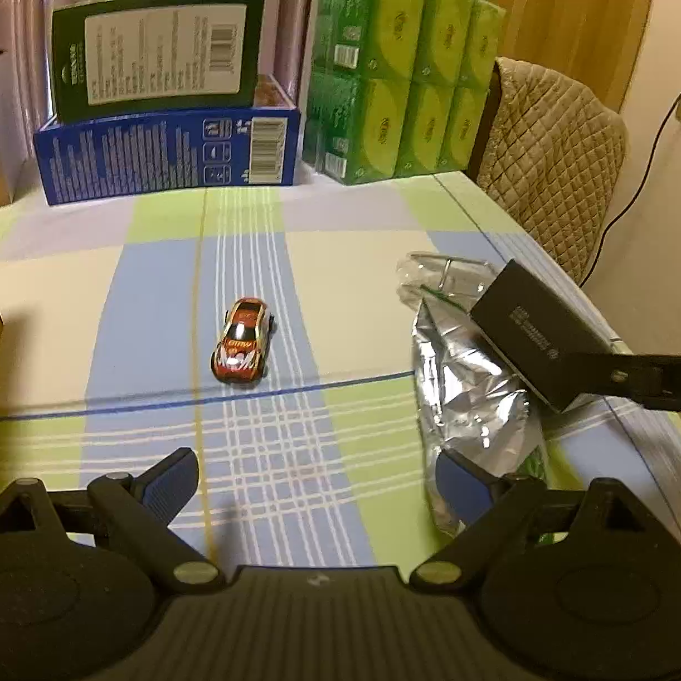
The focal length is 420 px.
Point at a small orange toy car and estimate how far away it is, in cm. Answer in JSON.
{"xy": [242, 348], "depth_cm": 24.4}
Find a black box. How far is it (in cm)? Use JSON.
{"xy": [536, 335], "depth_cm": 19.8}
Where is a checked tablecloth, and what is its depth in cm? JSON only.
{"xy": [160, 268], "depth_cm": 31.3}
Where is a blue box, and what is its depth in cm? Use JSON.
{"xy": [166, 151], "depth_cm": 36.6}
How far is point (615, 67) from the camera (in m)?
0.529
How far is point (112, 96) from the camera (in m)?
0.308
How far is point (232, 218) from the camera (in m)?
0.374
